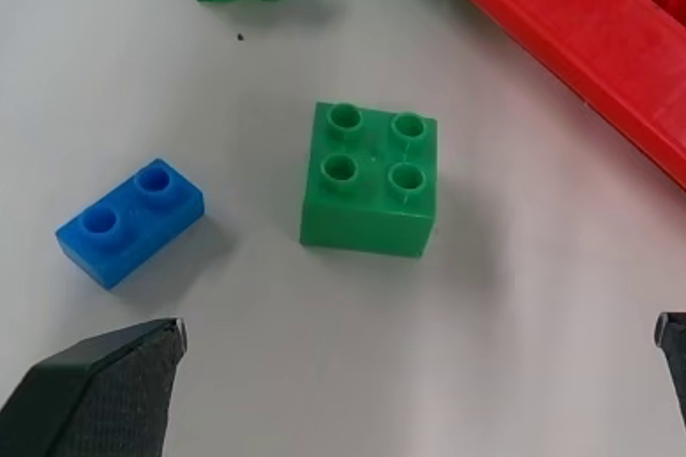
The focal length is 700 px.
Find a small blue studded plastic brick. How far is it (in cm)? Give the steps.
Position in the image: (145, 214)
Edges: (78, 264), (185, 180)
Span in the image = sqrt((185 - 78)^2 + (264 - 180)^2) = 136 px
Actual span ≈ 3.3 cm
Depth = focal length * actual span / span in the image = 700 * 3.3 / 136 = 17.0 cm
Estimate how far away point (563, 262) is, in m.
0.189
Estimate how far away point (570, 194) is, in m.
0.201
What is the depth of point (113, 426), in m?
0.077
